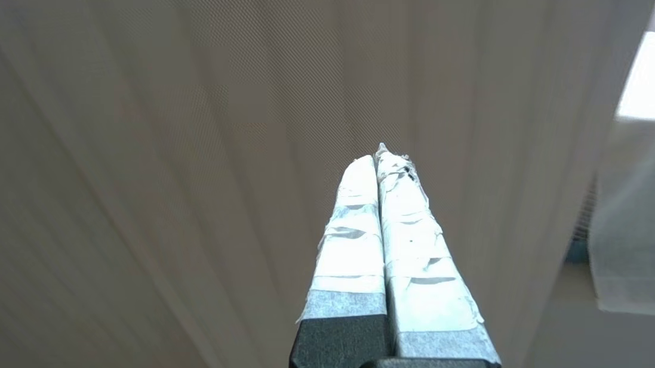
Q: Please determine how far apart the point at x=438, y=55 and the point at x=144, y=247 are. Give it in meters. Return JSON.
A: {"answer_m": 0.391}
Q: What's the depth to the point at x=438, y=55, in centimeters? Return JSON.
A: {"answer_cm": 28.9}
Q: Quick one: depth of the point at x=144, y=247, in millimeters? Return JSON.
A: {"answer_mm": 466}
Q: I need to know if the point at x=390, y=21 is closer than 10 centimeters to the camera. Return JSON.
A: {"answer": false}
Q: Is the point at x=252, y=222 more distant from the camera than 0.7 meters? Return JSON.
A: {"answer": false}
